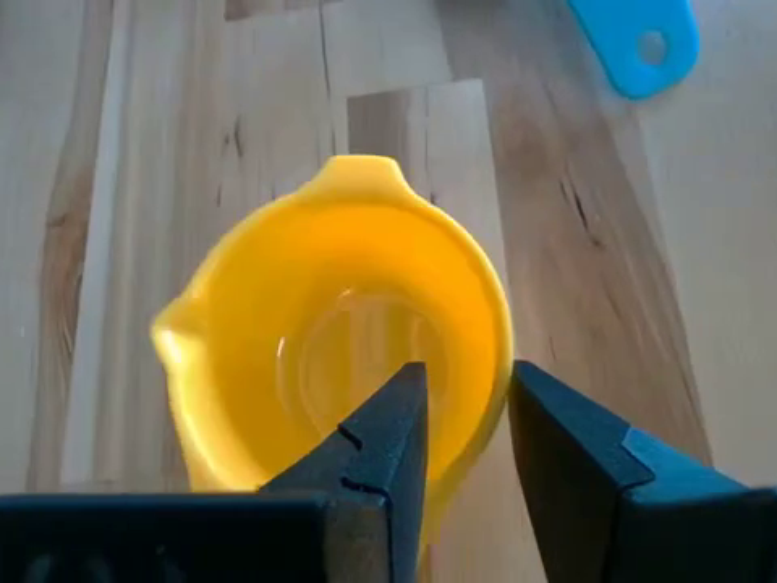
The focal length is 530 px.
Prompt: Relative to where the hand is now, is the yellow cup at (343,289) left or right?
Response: left

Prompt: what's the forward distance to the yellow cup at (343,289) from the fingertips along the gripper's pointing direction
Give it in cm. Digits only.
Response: 3.4

